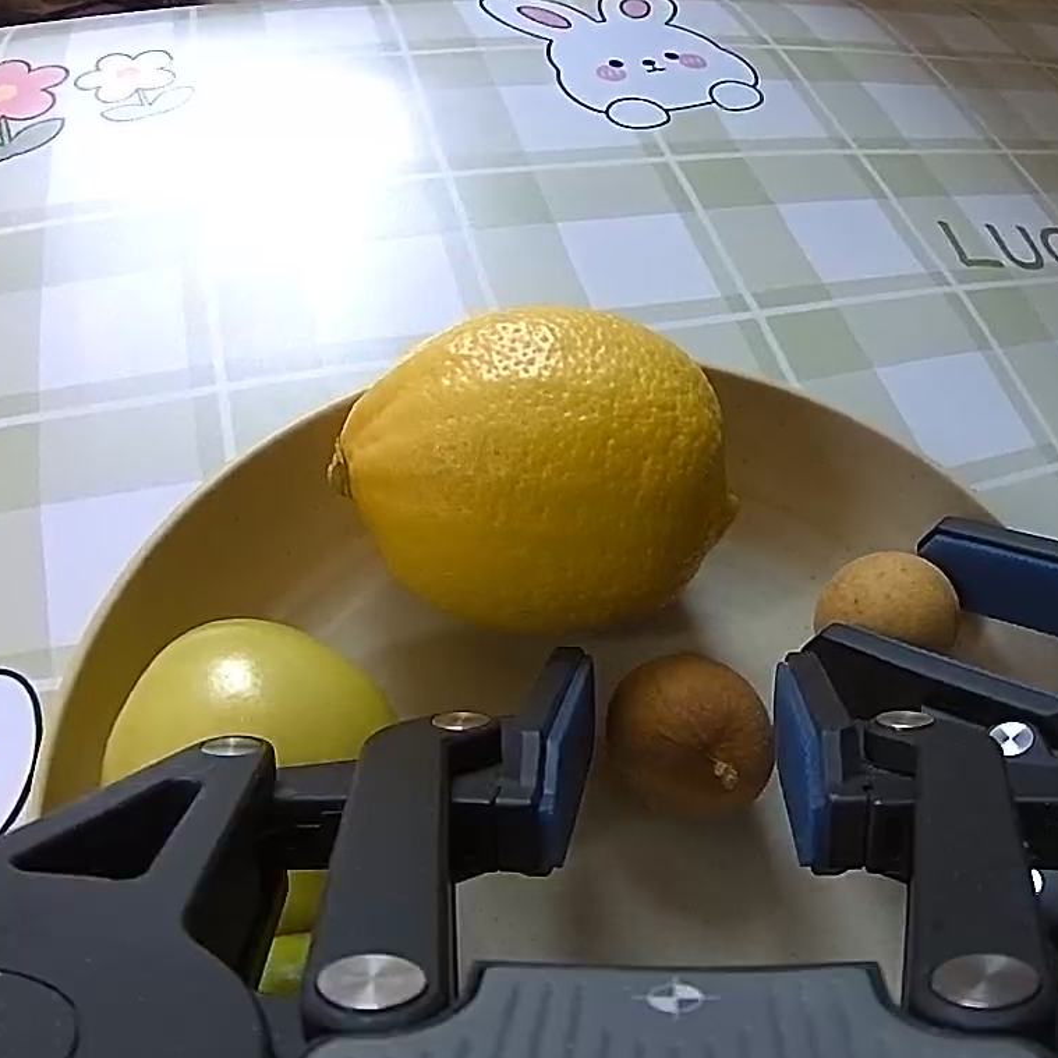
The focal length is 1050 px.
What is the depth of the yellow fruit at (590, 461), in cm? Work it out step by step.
True size ≈ 5.9 cm
Edges: (354, 501), (722, 439)
Apparent size = sqrt((722 - 354)^2 + (501 - 439)^2) = 373 px
Depth = focal length * true size / apparent size = 1050 * 5.9 / 373 = 16.6 cm
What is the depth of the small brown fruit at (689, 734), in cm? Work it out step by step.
True size ≈ 2.6 cm
Edges: (689, 654), (689, 816)
Apparent size = 816 - 654 = 162 px
Depth = focal length * true size / apparent size = 1050 * 2.6 / 162 = 16.9 cm
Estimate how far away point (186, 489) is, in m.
0.189
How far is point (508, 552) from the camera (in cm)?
15.3
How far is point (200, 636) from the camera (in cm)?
13.0
